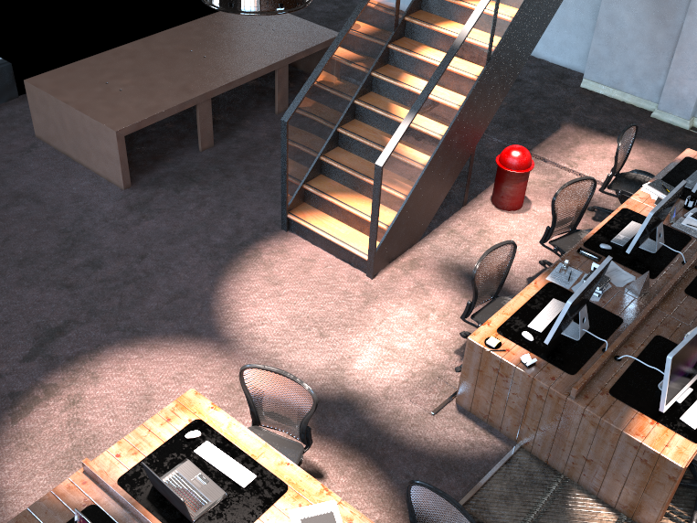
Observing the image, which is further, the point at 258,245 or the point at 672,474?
the point at 258,245

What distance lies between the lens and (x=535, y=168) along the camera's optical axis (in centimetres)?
958

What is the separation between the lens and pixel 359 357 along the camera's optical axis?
23.0 feet

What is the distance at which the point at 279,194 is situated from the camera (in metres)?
8.91

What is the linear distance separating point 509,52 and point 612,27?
344 cm

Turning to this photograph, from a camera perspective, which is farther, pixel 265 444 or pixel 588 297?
pixel 588 297

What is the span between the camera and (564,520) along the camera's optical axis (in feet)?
19.2

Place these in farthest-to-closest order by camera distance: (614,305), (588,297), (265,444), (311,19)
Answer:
(311,19) > (614,305) > (588,297) > (265,444)

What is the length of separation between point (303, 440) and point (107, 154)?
4.49 m

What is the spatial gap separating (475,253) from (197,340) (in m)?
2.95

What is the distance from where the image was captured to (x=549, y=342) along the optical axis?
6.03 m

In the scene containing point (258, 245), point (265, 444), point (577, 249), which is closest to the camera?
point (265, 444)

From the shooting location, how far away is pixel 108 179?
29.3 feet

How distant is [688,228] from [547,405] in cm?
266

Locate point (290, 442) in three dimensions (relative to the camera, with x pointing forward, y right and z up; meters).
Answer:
(5.70, -0.40, -1.27)

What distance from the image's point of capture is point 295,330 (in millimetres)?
7232

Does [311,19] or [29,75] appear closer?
[29,75]

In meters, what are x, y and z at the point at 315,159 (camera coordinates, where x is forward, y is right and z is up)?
(8.28, -0.34, 1.04)

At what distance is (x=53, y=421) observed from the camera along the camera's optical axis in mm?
6303

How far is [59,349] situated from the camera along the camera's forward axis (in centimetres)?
690

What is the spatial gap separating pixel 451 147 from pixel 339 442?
128 inches

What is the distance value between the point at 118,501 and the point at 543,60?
9393 mm

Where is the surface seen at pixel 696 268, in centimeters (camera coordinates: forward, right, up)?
(700, 302, -6)
